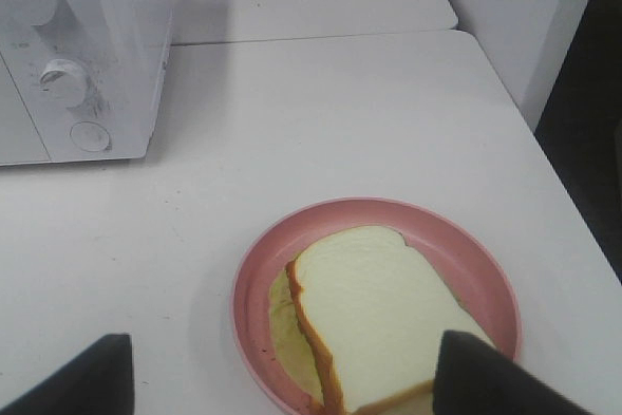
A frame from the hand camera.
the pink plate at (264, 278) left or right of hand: Left.
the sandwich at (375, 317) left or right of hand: Right.
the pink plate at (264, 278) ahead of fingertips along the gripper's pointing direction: 28cm.
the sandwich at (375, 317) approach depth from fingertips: 21cm.
